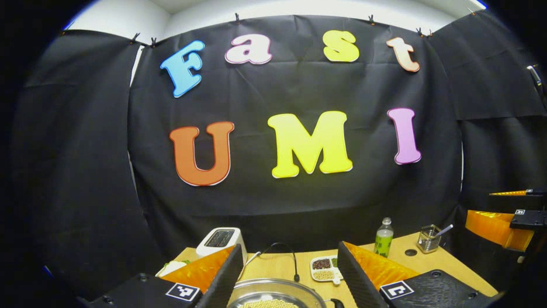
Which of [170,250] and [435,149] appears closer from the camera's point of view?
[435,149]

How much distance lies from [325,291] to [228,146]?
70.2 centimetres

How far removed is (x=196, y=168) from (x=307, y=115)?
0.54 metres

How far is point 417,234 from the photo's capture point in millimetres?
556

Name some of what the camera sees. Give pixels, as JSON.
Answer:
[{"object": "wire utensil holder", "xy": [428, 239]}]

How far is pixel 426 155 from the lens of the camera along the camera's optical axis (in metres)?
0.66

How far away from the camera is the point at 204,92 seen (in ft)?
2.55

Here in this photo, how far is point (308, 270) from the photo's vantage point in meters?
0.52

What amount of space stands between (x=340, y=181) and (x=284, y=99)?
45.1 centimetres

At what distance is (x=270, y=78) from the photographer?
76.0 centimetres

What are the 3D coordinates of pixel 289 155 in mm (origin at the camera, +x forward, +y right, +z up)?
(747, 64, -5)

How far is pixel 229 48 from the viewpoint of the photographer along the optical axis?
0.76m

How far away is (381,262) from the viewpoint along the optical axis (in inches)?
3.36

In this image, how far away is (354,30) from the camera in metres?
0.71

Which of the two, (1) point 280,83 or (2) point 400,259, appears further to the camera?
(1) point 280,83

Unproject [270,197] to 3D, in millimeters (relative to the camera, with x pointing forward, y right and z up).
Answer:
(740, -13, -201)

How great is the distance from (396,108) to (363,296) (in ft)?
2.86
